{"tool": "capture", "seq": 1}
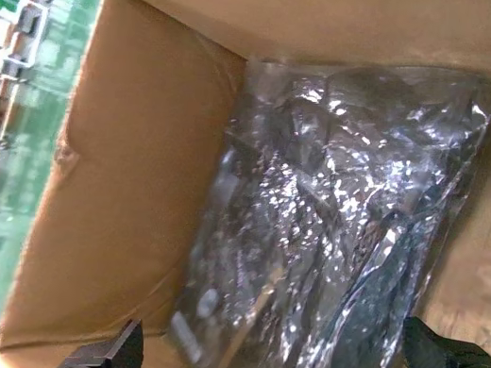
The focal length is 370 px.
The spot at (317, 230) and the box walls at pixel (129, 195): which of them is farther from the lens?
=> the box walls at pixel (129, 195)
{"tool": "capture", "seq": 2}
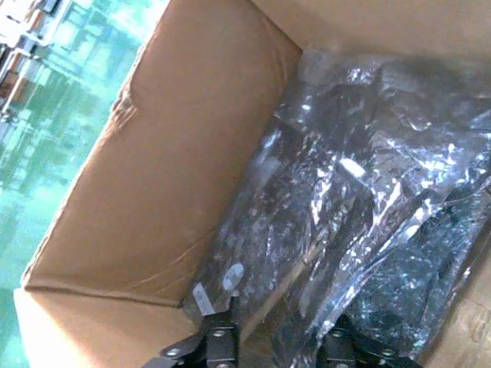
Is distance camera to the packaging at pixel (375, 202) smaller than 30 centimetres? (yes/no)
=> yes
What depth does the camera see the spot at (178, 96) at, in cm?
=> 24.0 centimetres
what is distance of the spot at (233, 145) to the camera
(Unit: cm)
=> 27.7 centimetres
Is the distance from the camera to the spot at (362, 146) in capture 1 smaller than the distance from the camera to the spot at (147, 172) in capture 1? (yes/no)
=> yes
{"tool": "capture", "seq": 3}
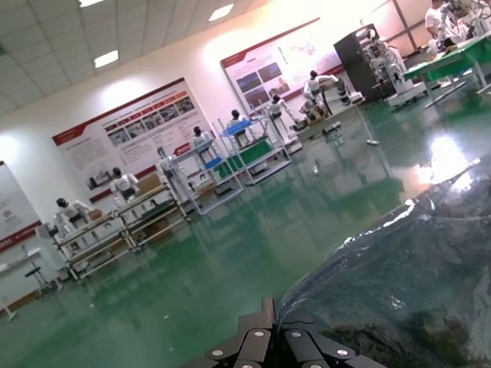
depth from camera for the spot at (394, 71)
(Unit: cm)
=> 611.7 centimetres
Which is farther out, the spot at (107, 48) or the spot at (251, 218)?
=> the spot at (107, 48)
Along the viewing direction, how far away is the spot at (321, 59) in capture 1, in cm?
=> 22.5 centimetres
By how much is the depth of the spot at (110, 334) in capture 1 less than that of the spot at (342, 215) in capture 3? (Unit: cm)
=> 303.3 centimetres
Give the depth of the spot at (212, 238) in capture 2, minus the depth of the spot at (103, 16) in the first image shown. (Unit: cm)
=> 7.4 centimetres
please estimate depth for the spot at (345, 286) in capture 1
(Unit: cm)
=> 19.7 centimetres
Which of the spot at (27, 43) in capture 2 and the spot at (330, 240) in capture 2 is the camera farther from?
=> the spot at (27, 43) in capture 2
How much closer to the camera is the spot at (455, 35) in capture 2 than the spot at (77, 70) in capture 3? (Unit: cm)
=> 642.5 centimetres
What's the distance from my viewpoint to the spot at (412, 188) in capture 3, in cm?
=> 306.9 centimetres
